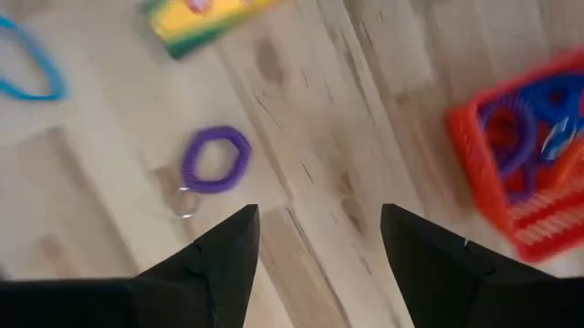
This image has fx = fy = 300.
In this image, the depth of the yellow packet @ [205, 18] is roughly 0.193 meters.
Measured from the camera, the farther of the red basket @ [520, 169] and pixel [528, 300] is the red basket @ [520, 169].
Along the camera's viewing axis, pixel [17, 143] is 0.210 meters out.
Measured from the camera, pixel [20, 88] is 0.205 meters away.
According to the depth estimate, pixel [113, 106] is 0.210 meters from the camera.
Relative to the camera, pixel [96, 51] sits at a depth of 0.204 meters.
